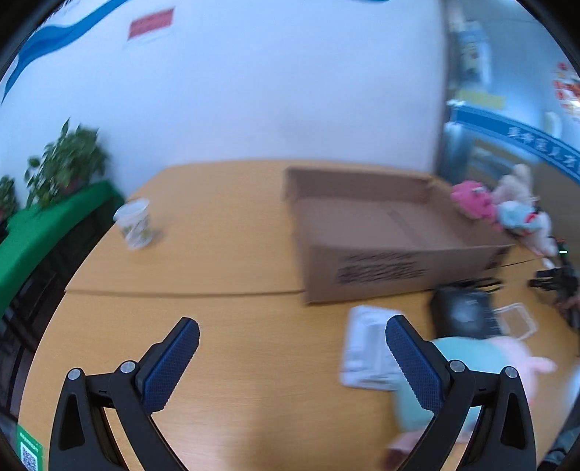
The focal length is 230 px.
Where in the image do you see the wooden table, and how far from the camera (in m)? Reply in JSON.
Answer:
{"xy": [225, 327], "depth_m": 0.238}

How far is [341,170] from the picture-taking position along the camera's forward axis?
1.722 feet

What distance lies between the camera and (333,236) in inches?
15.91

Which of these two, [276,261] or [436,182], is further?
[436,182]

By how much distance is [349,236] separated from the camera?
40.4cm

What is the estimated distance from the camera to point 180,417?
13.9 cm

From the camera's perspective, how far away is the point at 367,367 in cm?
18.3

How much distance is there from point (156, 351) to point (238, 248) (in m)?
0.302

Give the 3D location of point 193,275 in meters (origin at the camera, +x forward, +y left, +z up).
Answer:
(0.306, 0.142, -0.058)

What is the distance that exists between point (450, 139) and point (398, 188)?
31.31 inches

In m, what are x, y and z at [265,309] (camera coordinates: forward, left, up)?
(0.265, 0.030, -0.089)

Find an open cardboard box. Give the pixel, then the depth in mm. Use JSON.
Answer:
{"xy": [383, 236], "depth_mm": 412}

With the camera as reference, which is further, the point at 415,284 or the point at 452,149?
the point at 452,149

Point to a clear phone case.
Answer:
[517, 320]

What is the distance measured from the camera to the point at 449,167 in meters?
0.994

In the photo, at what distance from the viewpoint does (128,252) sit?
346 millimetres

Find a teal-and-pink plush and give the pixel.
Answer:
(475, 360)

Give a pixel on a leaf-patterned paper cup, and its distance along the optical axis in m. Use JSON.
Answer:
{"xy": [134, 225], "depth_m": 0.329}

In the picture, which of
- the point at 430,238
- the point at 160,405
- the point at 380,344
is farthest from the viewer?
the point at 430,238

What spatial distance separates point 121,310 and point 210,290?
0.137m

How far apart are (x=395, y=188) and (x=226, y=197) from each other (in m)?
0.448

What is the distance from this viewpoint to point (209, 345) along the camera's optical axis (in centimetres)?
21.5
